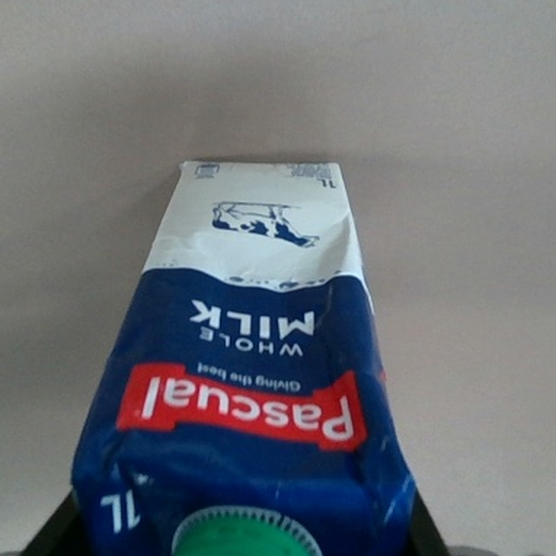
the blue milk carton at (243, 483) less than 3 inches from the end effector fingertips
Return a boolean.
true
